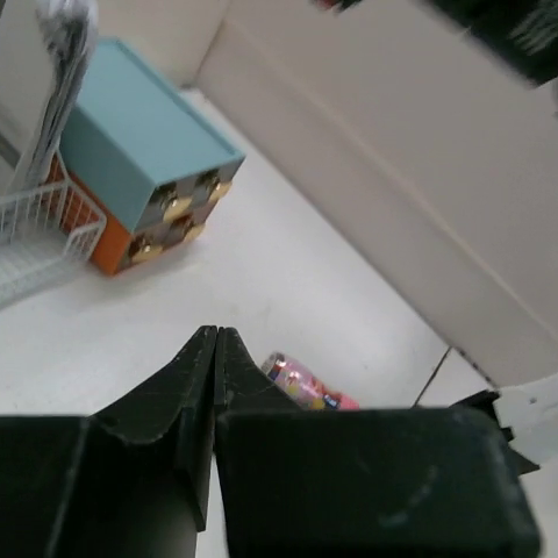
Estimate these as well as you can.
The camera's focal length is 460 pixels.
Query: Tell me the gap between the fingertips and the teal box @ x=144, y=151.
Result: It's 34.2 centimetres.
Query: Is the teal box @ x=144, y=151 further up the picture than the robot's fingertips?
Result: Yes.
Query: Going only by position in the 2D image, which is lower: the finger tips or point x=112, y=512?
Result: In the 2D image, point x=112, y=512 appears lower than the finger tips.
